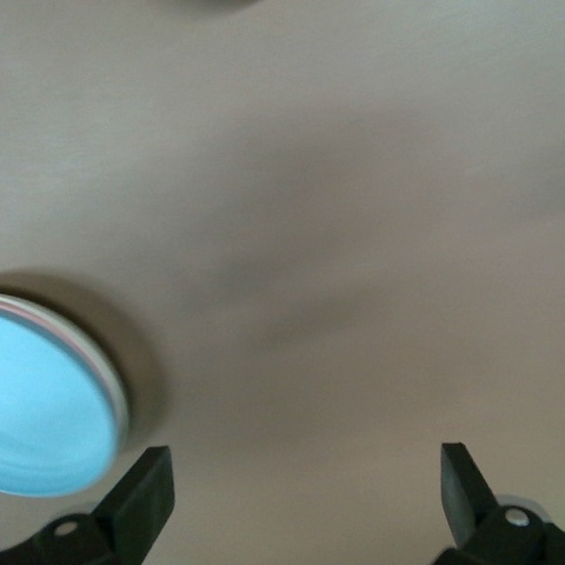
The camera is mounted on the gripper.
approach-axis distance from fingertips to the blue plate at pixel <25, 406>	20.8 centimeters
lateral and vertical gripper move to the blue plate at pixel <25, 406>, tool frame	left 24.9 centimeters and down 6.6 centimeters
